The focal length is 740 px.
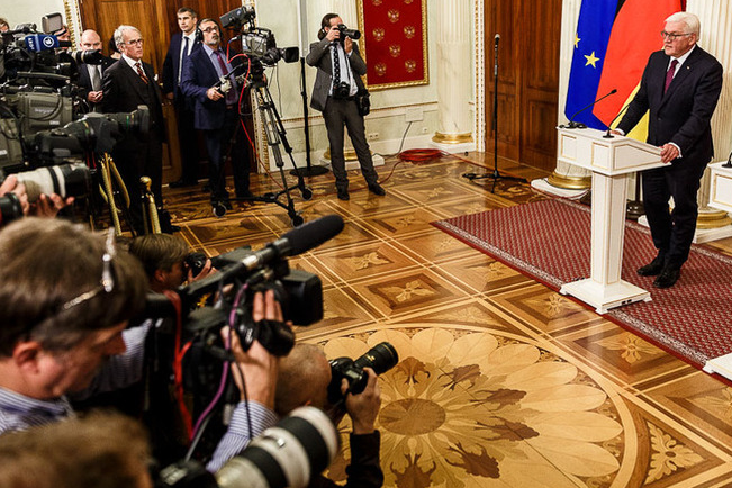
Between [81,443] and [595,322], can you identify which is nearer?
[81,443]

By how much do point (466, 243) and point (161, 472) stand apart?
3.96 m

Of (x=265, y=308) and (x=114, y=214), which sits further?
(x=114, y=214)

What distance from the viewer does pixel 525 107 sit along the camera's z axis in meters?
6.74

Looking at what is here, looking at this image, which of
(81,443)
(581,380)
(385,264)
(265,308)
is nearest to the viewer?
(81,443)

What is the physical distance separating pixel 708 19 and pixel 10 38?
159 inches

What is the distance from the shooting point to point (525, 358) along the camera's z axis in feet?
11.0

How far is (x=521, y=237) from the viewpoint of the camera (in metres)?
4.87

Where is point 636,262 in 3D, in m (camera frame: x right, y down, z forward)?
(1.63, 0.11, 4.38)

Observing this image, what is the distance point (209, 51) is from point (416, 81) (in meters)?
2.48

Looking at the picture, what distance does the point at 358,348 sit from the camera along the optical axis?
11.5 feet

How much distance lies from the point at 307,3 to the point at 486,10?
172 cm

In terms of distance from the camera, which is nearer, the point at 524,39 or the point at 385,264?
the point at 385,264

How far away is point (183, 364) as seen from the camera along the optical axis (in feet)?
4.19

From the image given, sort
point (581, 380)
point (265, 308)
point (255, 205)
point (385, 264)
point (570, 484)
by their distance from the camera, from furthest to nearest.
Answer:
point (255, 205) > point (385, 264) > point (581, 380) > point (570, 484) > point (265, 308)

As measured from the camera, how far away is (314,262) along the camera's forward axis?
15.2 feet

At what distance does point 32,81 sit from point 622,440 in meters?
3.46

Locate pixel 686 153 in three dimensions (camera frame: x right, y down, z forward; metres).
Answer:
(1.70, -0.48, 3.83)

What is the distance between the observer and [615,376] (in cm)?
316

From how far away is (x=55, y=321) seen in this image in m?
1.10

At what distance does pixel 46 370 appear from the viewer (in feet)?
3.70

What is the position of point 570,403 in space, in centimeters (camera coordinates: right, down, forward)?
(83, 64, 299)

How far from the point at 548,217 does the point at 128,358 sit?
4.17m
